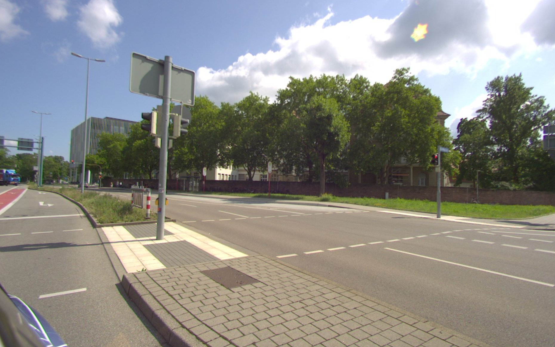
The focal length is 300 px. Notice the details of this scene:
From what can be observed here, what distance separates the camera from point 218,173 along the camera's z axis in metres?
74.4

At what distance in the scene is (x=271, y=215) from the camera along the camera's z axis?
13.9 metres

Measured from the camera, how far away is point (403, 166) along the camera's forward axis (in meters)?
53.8

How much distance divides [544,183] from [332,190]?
30.8 metres

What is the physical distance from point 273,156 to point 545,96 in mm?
47315

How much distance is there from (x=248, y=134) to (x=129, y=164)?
104 feet

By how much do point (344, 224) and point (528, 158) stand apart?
52.8 meters

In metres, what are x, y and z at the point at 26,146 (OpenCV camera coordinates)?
(-37.36, -3.92, 43.49)

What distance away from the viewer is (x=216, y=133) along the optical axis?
1968 inches

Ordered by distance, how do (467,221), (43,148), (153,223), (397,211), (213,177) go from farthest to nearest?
(213,177) > (43,148) > (397,211) > (467,221) > (153,223)

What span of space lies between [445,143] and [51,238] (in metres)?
46.1

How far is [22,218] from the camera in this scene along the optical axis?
39.0 feet

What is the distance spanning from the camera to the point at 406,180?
2216 inches

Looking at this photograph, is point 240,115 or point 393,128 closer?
point 393,128

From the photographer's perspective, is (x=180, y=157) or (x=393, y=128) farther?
(x=180, y=157)

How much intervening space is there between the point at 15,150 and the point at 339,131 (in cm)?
4682

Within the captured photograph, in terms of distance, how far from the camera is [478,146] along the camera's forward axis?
6897 cm

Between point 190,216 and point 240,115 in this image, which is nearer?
point 190,216

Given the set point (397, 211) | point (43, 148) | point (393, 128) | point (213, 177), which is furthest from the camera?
point (213, 177)

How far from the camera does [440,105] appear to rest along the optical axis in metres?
44.3

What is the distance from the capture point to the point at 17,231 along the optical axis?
8.82 metres

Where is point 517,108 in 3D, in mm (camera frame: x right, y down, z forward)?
(43705, -11524, 55004)

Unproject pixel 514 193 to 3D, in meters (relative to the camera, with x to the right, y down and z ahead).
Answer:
(33.74, 2.82, 42.93)
